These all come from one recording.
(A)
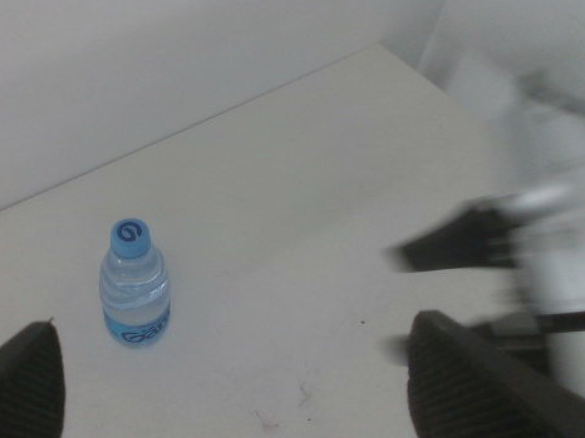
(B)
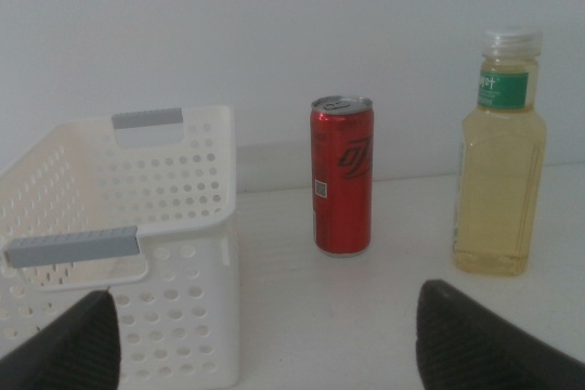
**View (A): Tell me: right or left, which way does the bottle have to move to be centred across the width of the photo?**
Right.

